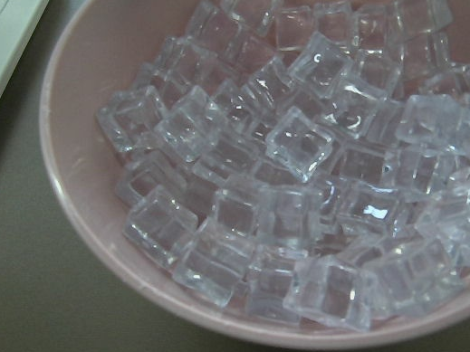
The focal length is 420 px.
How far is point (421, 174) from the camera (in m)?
0.182
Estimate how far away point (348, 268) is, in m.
0.151
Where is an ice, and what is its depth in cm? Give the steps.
Pixel: (310, 172)
Edge pixels: (273, 128), (321, 164)
Size in pixels = sqrt((321 - 273)^2 + (164 - 128)^2) = 60 px
Actual size ≈ 2.7 cm
Distance from the camera = focal length * actual size / size in pixels = 420 * 2.7 / 60 = 18.9 cm
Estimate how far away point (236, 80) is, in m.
0.223
